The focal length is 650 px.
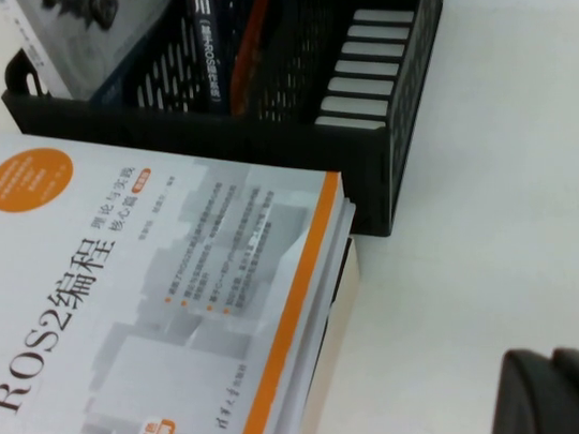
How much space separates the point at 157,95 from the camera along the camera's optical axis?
0.450 meters

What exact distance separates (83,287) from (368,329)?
0.535 feet

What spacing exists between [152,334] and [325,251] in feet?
0.316

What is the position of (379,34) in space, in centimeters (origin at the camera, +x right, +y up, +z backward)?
(7.6, 15.6, -56.0)

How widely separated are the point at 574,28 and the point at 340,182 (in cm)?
30.0

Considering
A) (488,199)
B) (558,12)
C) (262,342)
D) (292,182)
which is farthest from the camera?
(558,12)

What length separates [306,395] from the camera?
12.73 inches

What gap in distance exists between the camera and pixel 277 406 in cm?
28.7

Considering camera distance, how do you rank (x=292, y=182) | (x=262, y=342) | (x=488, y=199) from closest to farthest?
1. (x=262, y=342)
2. (x=292, y=182)
3. (x=488, y=199)

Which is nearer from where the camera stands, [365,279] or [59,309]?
[59,309]

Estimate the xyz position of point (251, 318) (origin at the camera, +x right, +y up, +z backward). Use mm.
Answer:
(-18, -49, -311)

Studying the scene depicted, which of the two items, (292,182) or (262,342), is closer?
(262,342)

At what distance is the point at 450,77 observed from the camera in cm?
51.6

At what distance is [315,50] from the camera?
0.516 metres

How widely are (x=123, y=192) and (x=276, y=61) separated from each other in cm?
13.4

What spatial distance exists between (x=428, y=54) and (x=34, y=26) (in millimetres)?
284

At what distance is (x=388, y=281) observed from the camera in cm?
40.3

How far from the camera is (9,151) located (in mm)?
408

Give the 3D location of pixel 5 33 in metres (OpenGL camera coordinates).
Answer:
(-0.260, 0.168, -0.602)

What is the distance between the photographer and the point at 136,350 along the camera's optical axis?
0.306 meters

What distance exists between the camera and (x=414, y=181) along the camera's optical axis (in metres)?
0.453

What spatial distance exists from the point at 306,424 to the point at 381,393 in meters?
0.051
